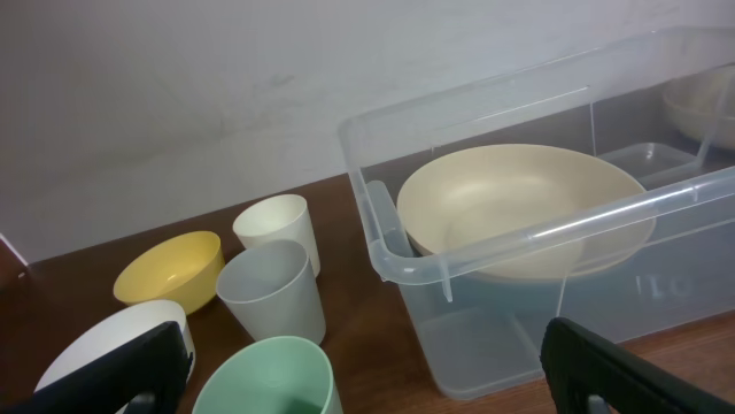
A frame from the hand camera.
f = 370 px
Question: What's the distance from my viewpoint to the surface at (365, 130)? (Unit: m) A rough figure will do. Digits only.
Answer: 0.39

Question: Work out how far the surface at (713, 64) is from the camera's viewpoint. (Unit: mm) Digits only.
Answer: 364

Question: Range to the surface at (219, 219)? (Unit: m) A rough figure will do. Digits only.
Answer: 0.60

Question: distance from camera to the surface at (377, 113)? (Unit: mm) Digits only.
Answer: 387

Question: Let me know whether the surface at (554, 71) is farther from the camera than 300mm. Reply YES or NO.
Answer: YES.

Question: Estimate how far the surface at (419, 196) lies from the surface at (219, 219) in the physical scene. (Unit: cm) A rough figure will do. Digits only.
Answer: 37

